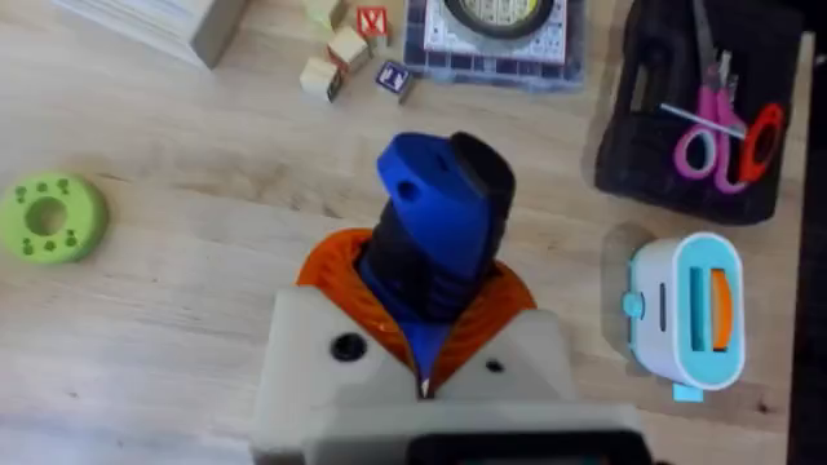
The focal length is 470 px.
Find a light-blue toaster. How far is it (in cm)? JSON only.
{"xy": [691, 310], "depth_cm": 40.7}
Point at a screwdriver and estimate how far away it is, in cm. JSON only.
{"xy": [436, 233], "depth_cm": 15.6}
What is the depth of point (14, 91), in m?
0.478
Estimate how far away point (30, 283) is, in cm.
45.7
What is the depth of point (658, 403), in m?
0.485
